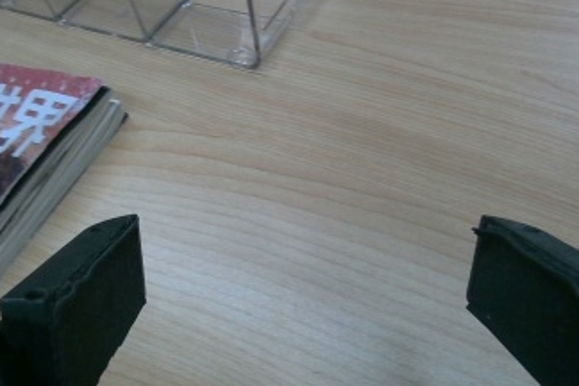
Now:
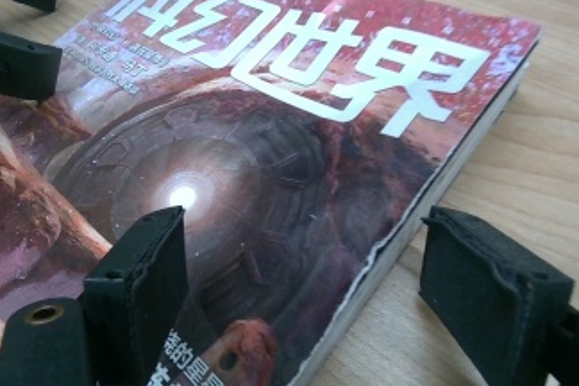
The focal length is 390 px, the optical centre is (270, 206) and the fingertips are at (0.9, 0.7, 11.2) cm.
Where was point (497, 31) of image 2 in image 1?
[85, 85]
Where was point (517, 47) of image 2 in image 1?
[89, 94]
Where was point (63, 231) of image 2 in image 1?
out of view
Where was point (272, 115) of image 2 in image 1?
out of view
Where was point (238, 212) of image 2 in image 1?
out of view
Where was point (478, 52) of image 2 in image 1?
[73, 99]
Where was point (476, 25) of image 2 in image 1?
[76, 83]
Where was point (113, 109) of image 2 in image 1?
out of view
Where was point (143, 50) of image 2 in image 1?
out of view
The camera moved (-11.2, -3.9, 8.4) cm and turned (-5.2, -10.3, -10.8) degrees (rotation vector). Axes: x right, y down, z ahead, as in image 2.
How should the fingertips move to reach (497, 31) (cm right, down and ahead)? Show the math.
In image 1: (85, 85)
Lens distortion: small
Without the rotation = (85, 85) rotated by (5.2, 10.3, 10.8) degrees = (188, 28)
Disparity in x = 188 - 497 = -309 px
Pixels from centre = 188 - 270 = -82 px
Depth = (focal length · move right - pixels from centre · move ahead) / disparity = (390 · (-11.2) - (-82) · 8.4) / (-309) = (-4368 - (-688.8)) / (-309) = -3679.2 / (-309) = 11.9 cm
Right of the camera = (x - centre x) · depth / focal length = (497 - 270) · 11.9 / 390 = 6.9 cm
Down from the camera = (y - centre y) · depth / focal length = (31 - 206) · 11.9 / 390 = -5.3 cm
From the fingertips = (right, down, depth) - fingertips = (6.9, -5.3, 11.9) - (0.9, 0.7, 11.2) = (6.0, -6.0, 0.7) cm
Between the fingers? no
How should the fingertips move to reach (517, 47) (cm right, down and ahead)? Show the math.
In image 1: (89, 94)
Lens distortion: small
Without the rotation = (89, 94) rotated by (5.2, 10.3, 10.8) degrees = (190, 38)
Disparity in x = 190 - 517 = -327 px
Pixels from centre = 190 - 270 = -80 px
Depth = (focal length · move right - pixels from centre · move ahead) / disparity = (390 · (-11.2) - (-80) · 8.4) / (-327) = (-4368 - (-672)) / (-327) = -3696 / (-327) = 11.3 cm
Right of the camera = (x - centre x) · depth / focal length = (517 - 270) · 11.3 / 390 = 7.2 cm
Down from the camera = (y - centre y) · depth / focal length = (47 - 206) · 11.3 / 390 = -4.6 cm
From the fingertips = (right, down, depth) - fingertips = (7.2, -4.6, 11.3) - (0.9, 0.7, 11.2) = (6.3, -5.3, 0.1) cm
Between the fingers? no
